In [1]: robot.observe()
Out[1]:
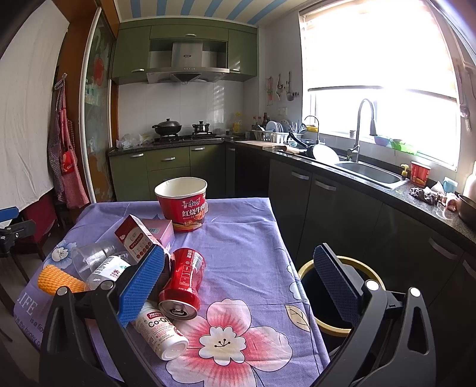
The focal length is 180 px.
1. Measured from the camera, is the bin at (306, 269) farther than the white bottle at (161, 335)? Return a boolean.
True
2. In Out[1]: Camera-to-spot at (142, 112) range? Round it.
~188 centimetres
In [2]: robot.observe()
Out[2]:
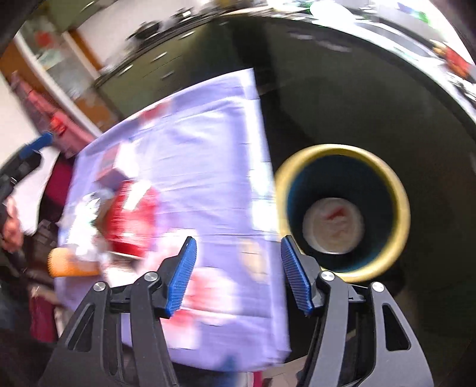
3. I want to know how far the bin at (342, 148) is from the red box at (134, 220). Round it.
~35 centimetres
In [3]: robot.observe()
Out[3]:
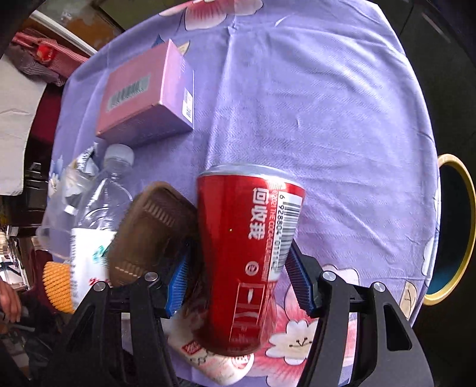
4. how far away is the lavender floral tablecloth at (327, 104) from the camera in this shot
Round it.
~13 centimetres
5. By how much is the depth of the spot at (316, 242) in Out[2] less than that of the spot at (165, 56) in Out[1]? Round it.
131 centimetres
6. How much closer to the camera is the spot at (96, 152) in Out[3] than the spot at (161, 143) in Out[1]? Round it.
158 centimetres
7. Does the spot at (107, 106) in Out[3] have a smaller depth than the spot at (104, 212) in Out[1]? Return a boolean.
True
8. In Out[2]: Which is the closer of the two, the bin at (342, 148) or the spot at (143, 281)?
The spot at (143, 281)
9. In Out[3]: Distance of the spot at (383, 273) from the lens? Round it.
~11 centimetres
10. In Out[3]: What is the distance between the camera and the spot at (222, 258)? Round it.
~7 centimetres
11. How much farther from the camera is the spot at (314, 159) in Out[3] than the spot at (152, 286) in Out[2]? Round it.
6 centimetres
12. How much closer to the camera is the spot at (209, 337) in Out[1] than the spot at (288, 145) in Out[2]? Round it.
87 centimetres
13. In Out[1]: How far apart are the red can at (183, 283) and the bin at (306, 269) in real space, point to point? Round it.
~29 centimetres
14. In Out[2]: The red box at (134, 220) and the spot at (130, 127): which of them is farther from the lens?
The spot at (130, 127)
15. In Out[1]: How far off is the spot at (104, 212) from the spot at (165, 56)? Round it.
~221 centimetres
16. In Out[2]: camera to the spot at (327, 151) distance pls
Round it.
~29 centimetres
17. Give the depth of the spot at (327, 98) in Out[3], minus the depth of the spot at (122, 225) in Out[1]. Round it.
-17 centimetres
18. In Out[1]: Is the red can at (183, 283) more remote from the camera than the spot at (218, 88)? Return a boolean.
False
